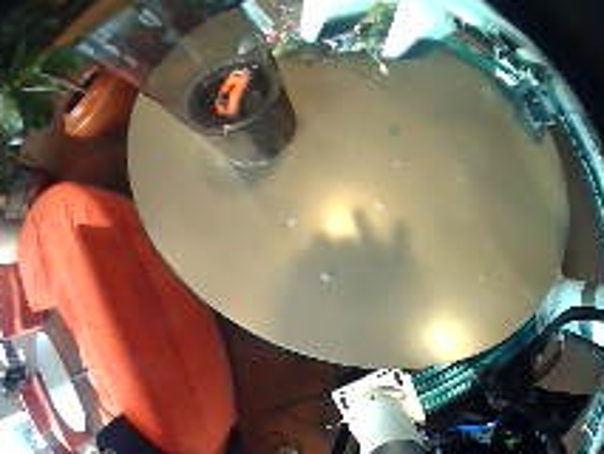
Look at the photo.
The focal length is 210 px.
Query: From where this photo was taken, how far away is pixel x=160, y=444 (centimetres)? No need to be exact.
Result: Around 33 centimetres.
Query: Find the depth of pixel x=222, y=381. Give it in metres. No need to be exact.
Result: Around 0.73 metres.
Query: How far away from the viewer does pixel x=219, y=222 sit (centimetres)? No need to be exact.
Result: Around 30 centimetres.
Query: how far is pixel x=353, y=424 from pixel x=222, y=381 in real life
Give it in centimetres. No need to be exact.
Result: Around 76 centimetres.
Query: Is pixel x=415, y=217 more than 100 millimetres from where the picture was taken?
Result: Yes.
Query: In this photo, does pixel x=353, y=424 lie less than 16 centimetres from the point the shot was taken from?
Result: No.
